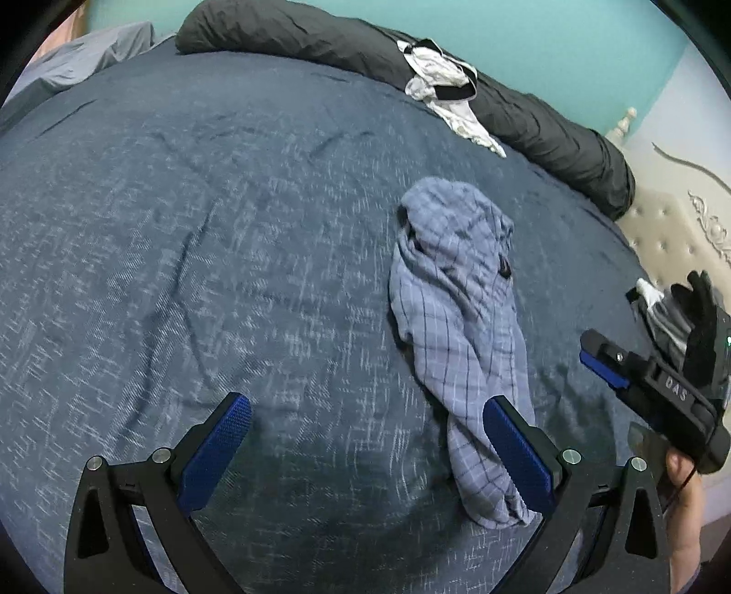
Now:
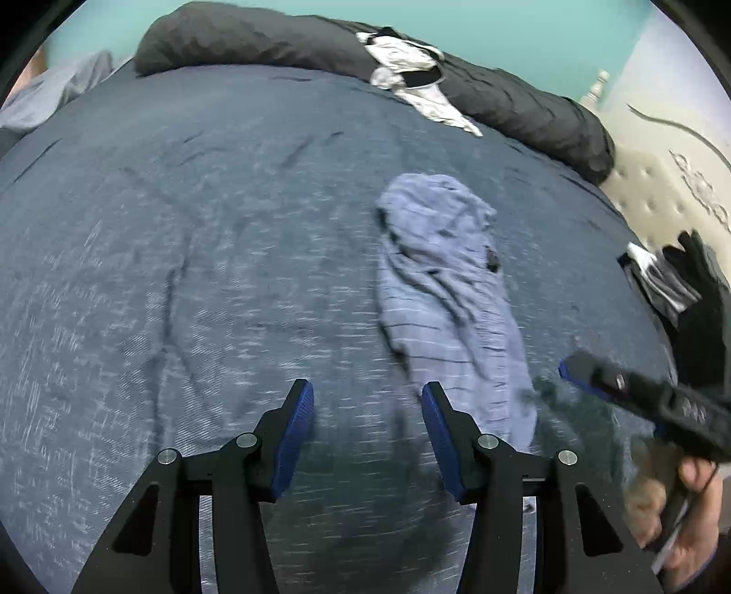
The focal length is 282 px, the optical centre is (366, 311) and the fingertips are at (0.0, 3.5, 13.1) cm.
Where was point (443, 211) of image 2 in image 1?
[463, 213]
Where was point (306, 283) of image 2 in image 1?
[320, 265]
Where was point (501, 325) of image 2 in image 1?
[509, 329]
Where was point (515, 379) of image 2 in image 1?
[518, 386]
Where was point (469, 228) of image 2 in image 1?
[486, 234]
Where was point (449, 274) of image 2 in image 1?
[462, 273]
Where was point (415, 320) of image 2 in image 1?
[425, 312]
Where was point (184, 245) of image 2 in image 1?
[206, 211]
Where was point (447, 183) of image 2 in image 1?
[469, 191]
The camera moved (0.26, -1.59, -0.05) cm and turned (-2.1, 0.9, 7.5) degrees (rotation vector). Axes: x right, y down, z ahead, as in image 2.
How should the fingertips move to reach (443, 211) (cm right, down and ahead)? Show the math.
Same point in image 1: (463, 213)
Lens distortion: too large to triangulate
Estimated depth ≈ 21.7 cm
Right of the camera ≈ 6.4 cm
Down from the camera ≈ -8.2 cm
From the fingertips = (right, down, depth) - fingertips = (6.4, -8.2, 21.7) - (0.0, 3.5, 13.1) = (6.4, -11.7, 8.6) cm
Would the fingertips close on that exact spot? no
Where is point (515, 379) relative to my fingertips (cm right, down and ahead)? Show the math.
Same point in image 1: (518, 386)
Lens distortion: large, but it has little effect on this depth
With the camera's turn undone = (518, 386) rotated by (2.1, -0.9, -7.5) degrees = (519, 355)
Parallax in y = 355 - 379 = -24 px
Pixels from centre = 355 - 311 = 44 px
Depth = (focal length × move down - pixels from centre × move ahead) / parallax = (282 × (-1.59) - 44 × (-0.05)) / (-24) = (-448.38 - (-2.2)) / (-24) = -446.18 / (-24) = 18.6 cm
Right of the camera ≈ 11.2 cm
Down from the camera ≈ 5.1 cm
From the fingertips = (right, down, depth) - fingertips = (11.2, 5.1, 18.6) - (0.0, 3.5, 13.1) = (11.2, 1.6, 5.5) cm
Would the fingertips close on that exact spot? no
